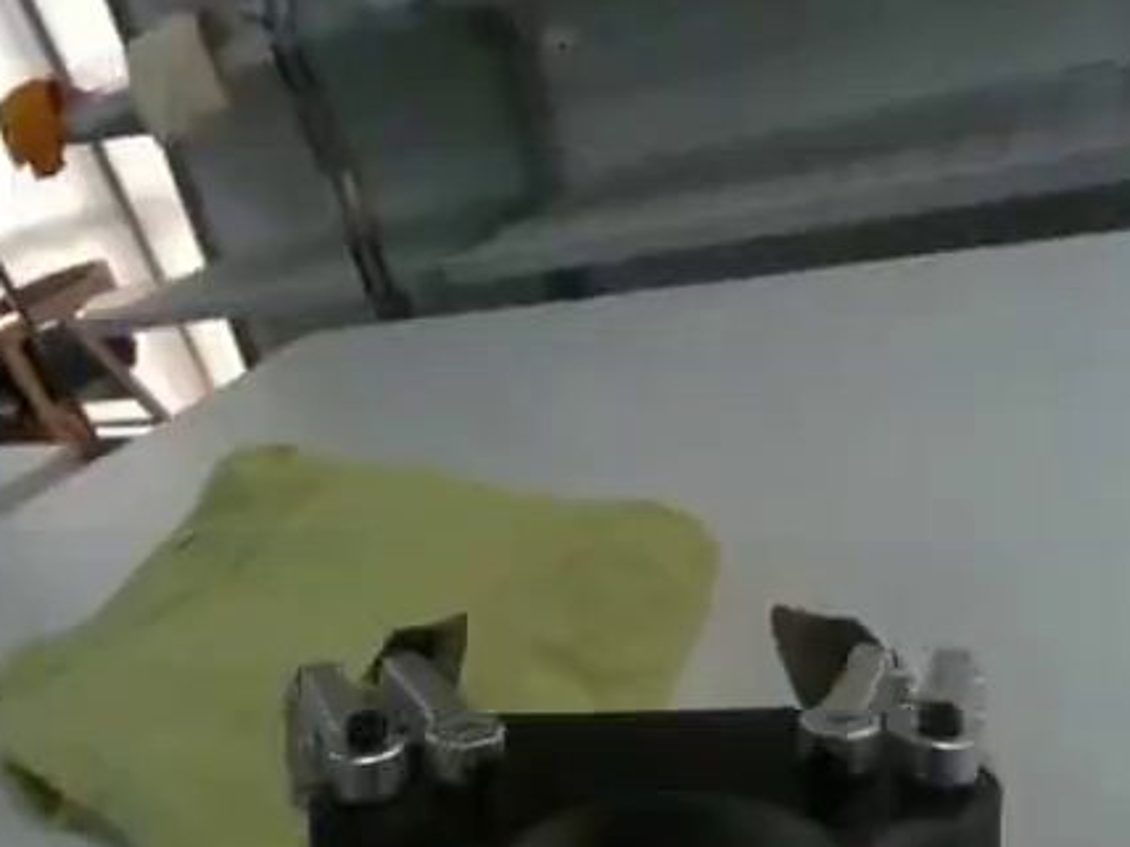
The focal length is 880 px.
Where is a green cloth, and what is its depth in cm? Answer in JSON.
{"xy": [561, 576], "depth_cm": 31.1}
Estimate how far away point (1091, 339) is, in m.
0.365
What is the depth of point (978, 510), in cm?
28.5
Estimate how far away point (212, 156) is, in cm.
184.1
